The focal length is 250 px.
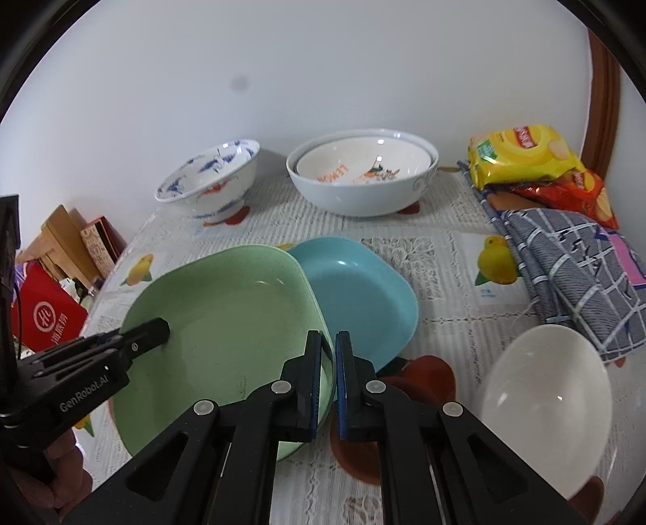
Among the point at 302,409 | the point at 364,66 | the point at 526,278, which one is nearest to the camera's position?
the point at 302,409

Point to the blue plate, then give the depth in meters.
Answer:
[363, 295], 0.217 meters

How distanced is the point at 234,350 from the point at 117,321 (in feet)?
0.83

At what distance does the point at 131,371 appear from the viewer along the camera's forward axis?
4.67 inches

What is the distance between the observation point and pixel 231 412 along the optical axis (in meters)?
0.07

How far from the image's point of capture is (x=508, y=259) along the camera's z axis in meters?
0.22

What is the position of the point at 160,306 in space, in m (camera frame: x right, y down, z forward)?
(-0.129, 0.024, 0.159)

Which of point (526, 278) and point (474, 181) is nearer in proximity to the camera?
point (526, 278)

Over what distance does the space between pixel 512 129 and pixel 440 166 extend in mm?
152

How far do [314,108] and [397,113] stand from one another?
0.14m

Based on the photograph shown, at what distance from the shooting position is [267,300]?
162 millimetres

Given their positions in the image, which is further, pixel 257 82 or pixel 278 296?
pixel 257 82

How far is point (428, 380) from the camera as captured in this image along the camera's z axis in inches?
6.53

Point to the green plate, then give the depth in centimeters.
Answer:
(226, 323), 15.8 centimeters

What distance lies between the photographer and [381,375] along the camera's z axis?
17.5 cm

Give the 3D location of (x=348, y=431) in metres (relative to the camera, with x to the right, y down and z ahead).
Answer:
(0.006, 0.045, 0.061)

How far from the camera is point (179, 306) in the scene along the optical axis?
6.55 inches

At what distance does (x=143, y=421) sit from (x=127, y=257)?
371 millimetres

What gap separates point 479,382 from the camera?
0.507 ft
